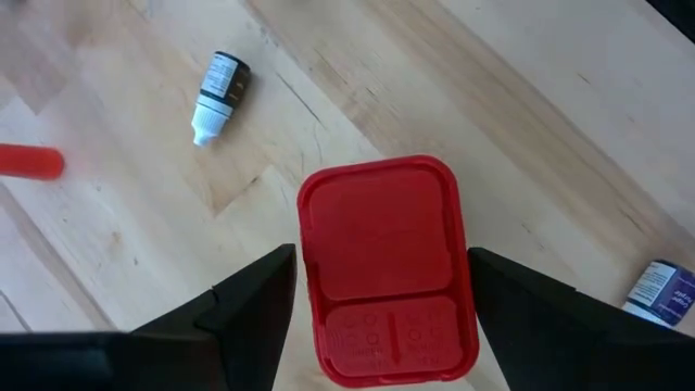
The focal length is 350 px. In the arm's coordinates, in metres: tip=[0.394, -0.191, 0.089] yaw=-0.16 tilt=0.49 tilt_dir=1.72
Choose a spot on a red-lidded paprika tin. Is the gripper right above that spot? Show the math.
Red-lidded paprika tin: pixel (387, 270)
Where the gripper would land: (383, 260)
Error right in the picture: about 0.002 m
Error up in the picture: about -0.003 m
Picture right, in the arm's axes = (cos(yaw), sin(yaw)) = (cos(-0.16), sin(-0.16)) = (0.987, -0.159)
Picture up, in the arm's axes = (-sin(yaw), cos(yaw)) = (0.159, 0.987)
Move = error right * picture right + error up * picture up = 0.002 * (0.987, -0.159) + (-0.003) * (0.159, 0.987) = (0.001, -0.003) m
Goal = tip + move = (0.394, -0.191) + (0.001, -0.003) = (0.395, -0.194) m
Distance to move = sqrt(0.001^2 + (-0.003)^2) = 0.003 m
Lined up (within 0.02 m)? 0.003 < 0.02, so yes
